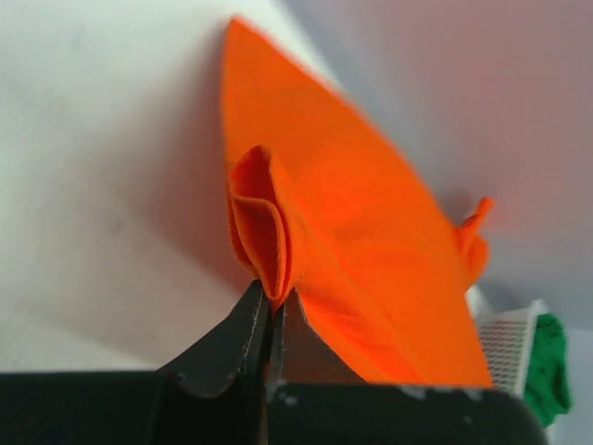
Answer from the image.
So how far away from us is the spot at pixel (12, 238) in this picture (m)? 0.273 m
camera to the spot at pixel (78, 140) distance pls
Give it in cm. 30.6 cm
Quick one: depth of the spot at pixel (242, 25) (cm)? 41.3 cm
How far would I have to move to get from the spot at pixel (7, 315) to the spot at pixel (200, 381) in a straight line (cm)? 26.1 cm
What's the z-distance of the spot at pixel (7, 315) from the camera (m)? 0.269 m
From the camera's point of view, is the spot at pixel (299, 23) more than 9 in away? yes
